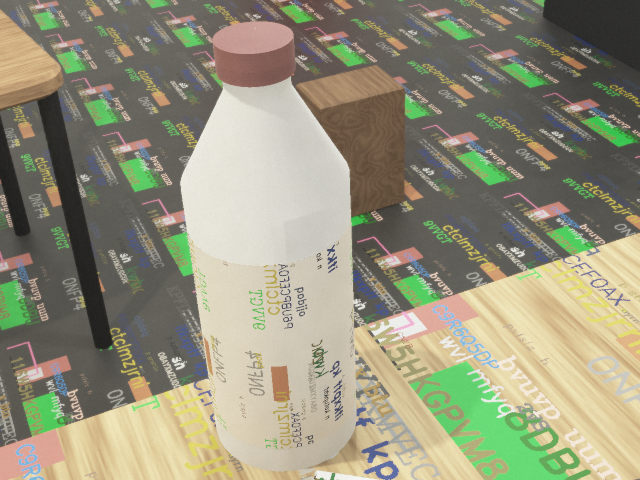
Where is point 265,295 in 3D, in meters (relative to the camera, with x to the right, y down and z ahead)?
(-0.022, 0.022, 0.379)

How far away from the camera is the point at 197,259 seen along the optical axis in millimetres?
388

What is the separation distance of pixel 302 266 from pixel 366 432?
0.388ft

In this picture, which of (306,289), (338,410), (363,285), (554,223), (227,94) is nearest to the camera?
(227,94)

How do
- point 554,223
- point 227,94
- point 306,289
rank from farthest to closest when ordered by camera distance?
point 554,223 → point 306,289 → point 227,94

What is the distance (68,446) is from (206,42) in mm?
2065

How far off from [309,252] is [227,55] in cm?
8.2

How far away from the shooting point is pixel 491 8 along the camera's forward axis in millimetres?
2529

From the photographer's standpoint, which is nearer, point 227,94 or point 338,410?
point 227,94

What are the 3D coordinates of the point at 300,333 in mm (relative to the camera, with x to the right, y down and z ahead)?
(-8, 38, 393)

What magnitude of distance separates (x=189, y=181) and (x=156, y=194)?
4.885 feet

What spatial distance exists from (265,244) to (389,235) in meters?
1.336

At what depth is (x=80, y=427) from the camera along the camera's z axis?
466mm

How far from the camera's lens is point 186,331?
1502 millimetres

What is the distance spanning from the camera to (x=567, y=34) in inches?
93.35

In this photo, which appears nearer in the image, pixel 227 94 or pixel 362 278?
pixel 227 94

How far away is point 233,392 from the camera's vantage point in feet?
1.370

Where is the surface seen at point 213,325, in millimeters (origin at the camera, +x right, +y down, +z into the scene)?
(-45, 36, 402)

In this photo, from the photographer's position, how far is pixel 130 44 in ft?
7.991

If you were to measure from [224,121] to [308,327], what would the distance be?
3.64 inches

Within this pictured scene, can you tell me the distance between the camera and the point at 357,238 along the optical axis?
66.54 inches

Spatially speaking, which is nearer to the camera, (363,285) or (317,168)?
(317,168)

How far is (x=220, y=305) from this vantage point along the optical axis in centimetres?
39.0
